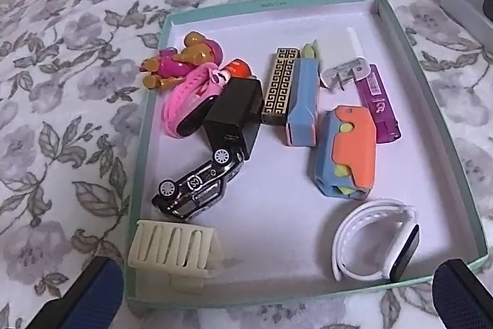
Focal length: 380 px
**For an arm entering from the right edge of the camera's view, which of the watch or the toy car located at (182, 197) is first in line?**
the watch

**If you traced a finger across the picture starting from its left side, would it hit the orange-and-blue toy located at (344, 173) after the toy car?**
yes

